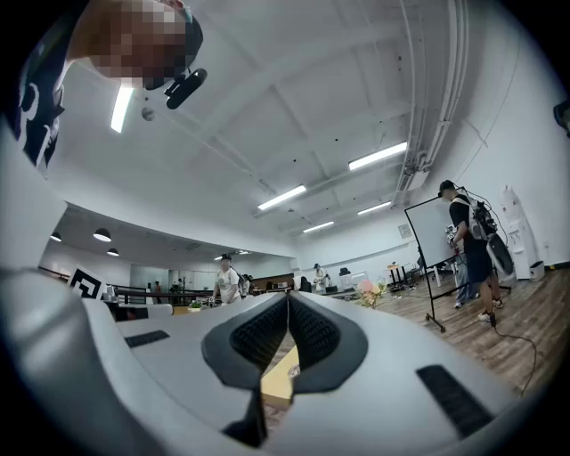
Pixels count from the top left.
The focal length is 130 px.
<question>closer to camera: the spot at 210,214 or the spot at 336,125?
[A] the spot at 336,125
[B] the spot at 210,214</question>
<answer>A</answer>
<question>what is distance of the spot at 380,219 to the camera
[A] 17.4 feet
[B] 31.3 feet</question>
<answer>A</answer>
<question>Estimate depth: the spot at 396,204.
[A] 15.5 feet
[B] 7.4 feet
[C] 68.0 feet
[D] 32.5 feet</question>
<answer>A</answer>
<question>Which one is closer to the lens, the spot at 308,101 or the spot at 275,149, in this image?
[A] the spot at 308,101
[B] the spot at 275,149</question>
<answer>A</answer>
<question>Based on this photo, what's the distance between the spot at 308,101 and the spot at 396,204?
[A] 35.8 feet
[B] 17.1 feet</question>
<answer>B</answer>
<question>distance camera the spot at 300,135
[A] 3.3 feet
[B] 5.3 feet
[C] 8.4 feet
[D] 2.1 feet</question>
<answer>C</answer>
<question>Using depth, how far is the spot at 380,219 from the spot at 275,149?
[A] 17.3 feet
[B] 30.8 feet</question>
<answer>A</answer>
